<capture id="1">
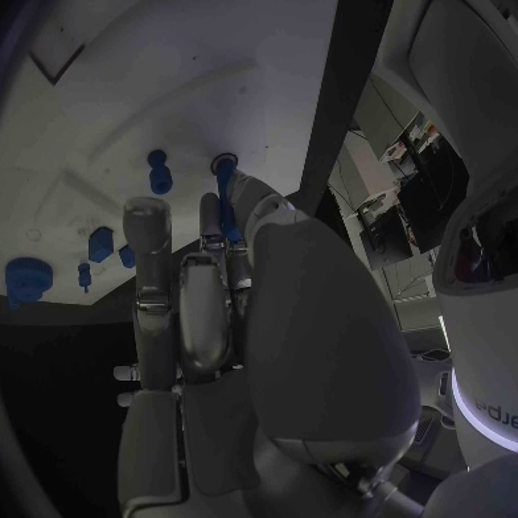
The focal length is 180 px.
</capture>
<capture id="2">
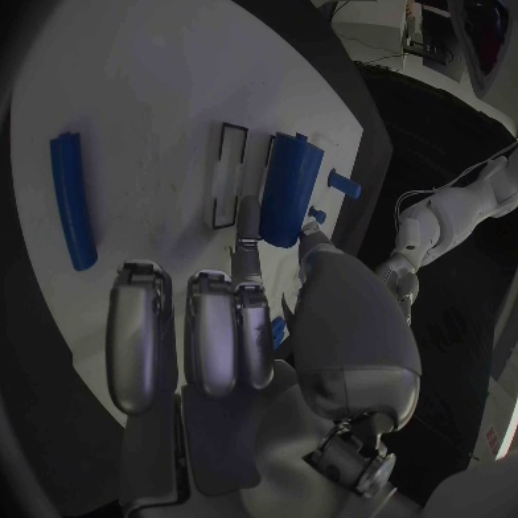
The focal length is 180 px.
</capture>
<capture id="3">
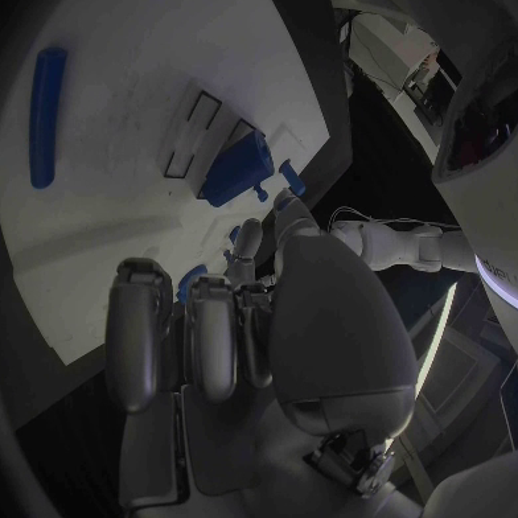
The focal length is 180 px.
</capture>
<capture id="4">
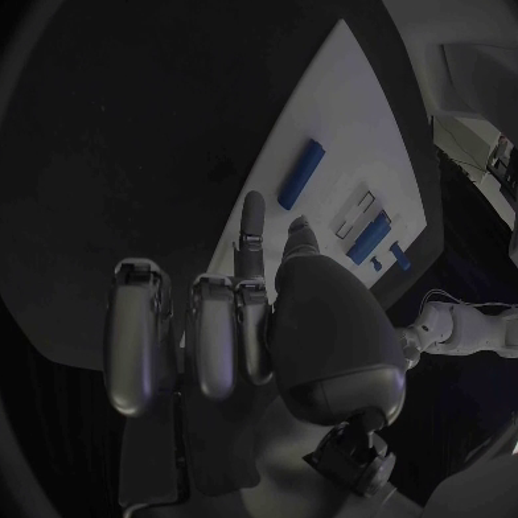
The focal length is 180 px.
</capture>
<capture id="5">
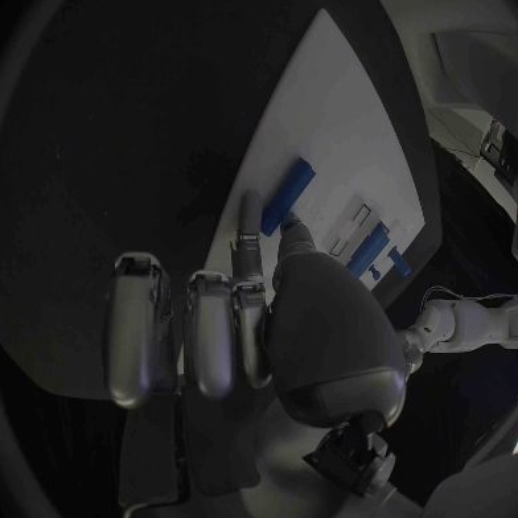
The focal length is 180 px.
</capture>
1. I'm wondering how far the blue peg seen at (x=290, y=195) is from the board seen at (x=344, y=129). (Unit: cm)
6.1 centimetres.
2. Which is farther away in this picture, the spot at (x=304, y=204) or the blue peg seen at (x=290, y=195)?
The spot at (x=304, y=204).
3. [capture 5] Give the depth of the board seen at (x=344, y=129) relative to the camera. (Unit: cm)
11.1 centimetres.
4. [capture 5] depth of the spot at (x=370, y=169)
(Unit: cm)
14.2 centimetres.
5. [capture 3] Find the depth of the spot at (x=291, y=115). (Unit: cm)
17.7 centimetres.
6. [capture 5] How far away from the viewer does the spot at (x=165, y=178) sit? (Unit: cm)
10.1 centimetres.
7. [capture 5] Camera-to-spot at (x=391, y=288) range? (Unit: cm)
45.9 centimetres.
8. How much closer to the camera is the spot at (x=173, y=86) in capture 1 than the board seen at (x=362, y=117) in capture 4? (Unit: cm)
5.3 centimetres.
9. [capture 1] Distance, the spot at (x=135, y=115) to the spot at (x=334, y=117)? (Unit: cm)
16.0 centimetres.
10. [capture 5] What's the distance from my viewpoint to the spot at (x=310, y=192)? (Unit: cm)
13.7 centimetres.
